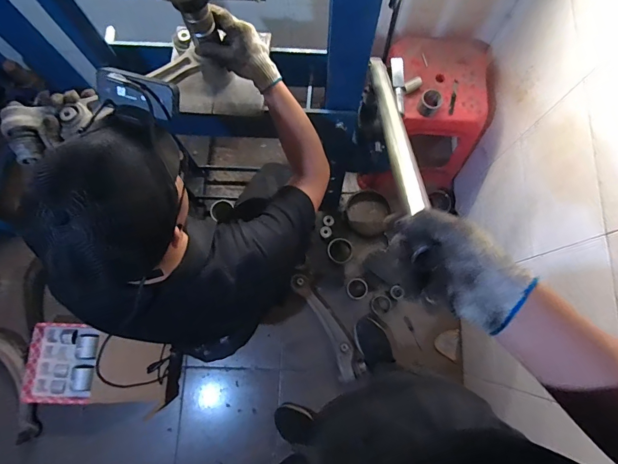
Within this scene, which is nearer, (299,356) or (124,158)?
(124,158)

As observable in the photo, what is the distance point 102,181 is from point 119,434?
1114 millimetres

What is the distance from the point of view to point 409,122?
40.82 inches

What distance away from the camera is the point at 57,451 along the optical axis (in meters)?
1.224

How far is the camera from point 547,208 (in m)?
0.834

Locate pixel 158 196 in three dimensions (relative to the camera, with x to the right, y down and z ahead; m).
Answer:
(-0.185, -0.045, 0.482)

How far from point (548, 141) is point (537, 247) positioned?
24.4 centimetres

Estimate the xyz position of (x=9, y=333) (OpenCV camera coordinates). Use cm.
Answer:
(-99.3, 33.8, 131.7)

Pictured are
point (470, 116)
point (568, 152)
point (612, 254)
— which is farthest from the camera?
point (470, 116)

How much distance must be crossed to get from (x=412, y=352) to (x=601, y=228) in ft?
2.370

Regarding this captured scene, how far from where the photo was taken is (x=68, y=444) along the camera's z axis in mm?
1229

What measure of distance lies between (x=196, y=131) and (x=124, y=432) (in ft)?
3.316

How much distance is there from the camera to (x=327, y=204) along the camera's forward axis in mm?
1300

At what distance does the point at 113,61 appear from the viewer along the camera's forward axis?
808 millimetres

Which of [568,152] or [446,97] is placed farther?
[446,97]

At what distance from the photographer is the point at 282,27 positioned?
1.188m

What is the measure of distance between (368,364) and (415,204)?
3.074ft

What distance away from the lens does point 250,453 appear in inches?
47.80

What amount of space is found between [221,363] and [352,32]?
3.494 ft

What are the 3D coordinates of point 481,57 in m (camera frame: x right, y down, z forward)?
(0.484, -0.488, 1.050)

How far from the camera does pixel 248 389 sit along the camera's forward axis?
1.262m

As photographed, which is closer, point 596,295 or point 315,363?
point 596,295

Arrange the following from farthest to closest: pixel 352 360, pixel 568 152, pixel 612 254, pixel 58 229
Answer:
pixel 352 360, pixel 568 152, pixel 612 254, pixel 58 229
